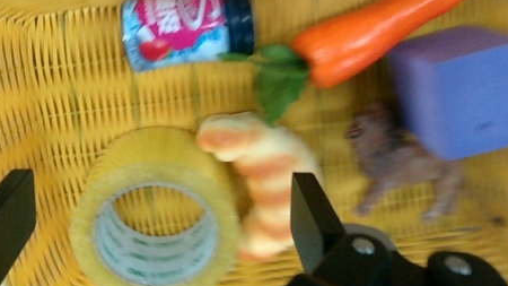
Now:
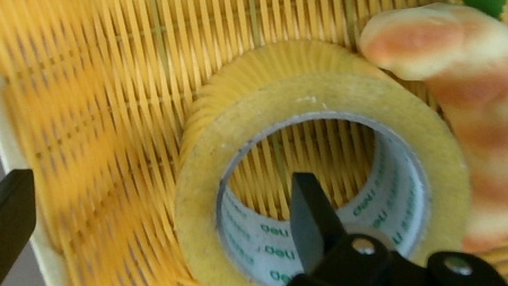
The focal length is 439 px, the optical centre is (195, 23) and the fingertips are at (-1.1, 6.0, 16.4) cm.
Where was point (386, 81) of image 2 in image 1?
[195, 167]
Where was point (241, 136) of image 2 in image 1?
[108, 192]
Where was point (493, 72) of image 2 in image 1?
[262, 163]
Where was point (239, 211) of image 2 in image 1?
[119, 229]
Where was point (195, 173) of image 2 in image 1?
[82, 210]
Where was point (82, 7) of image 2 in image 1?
[28, 97]
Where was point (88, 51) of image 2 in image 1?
[30, 124]
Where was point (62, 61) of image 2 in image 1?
[12, 133]
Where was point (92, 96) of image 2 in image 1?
[30, 152]
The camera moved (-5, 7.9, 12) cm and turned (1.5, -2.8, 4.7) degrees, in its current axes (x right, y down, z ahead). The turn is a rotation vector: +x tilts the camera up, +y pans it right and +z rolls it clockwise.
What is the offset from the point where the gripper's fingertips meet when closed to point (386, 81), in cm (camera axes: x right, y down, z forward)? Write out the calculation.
Same point in image 1: (195, 167)
Lens distortion: small
With the camera's turn undone = (195, 167) rotated by (-1.5, 2.8, -4.7) degrees = (229, 179)
Shift in x = 229 − 386 = -157 px
Pixels from centre = 229 − 195 = 34 px
Depth = (focal length × move right − pixels from centre × move ahead) ÷ shift = (439 × (-5) − 34 × 12) ÷ (-157) = (-2195 − 408) ÷ (-157) = -2603 ÷ (-157) = 16.6 cm
Right of the camera = (x − centre x) × depth ÷ focal length = (386 − 195) × 16.6 ÷ 439 = 7.2 cm
Down from the camera = (y − centre y) × depth ÷ focal length = (81 − 23) × 16.6 ÷ 439 = 2.2 cm
Offset = (right, down, depth) − fingertips = (7.2, 2.2, 16.6) − (-1.1, 6.0, 16.4) = (8.3, -3.8, 0.2) cm
Would the fingertips close on that exact spot? no
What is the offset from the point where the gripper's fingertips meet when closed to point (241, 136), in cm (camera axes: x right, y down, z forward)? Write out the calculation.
Same point in image 1: (108, 192)
Lens distortion: small
With the camera's turn undone = (108, 192) rotated by (-1.5, 2.8, -4.7) degrees = (144, 210)
Shift in x = 144 − 241 = -97 px
Pixels from centre = 144 − 195 = -51 px
Depth = (focal length × move right − pixels from centre × move ahead) ÷ shift = (439 × (-5) − (-51) × 12) ÷ (-97) = (-2195 − (-612)) ÷ (-97) = -1583 ÷ (-97) = 16.3 cm
Right of the camera = (x − centre x) × depth ÷ focal length = (241 − 195) × 16.3 ÷ 439 = 1.7 cm
Down from the camera = (y − centre y) × depth ÷ focal length = (136 − 23) × 16.3 ÷ 439 = 4.2 cm
Offset = (right, down, depth) − fingertips = (1.7, 4.2, 16.3) − (-1.1, 6.0, 16.4) = (2.8, -1.8, -0.1) cm
Would the fingertips close on that exact spot? maybe
